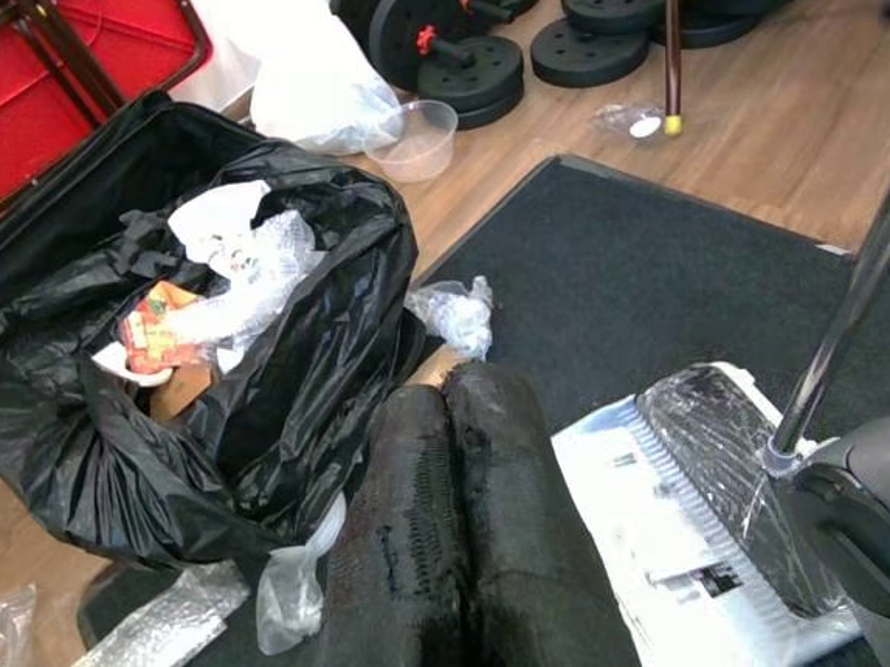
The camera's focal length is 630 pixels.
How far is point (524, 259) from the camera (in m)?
0.913
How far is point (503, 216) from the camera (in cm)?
98.3
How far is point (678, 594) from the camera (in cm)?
54.7
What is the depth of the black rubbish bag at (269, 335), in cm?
63.9
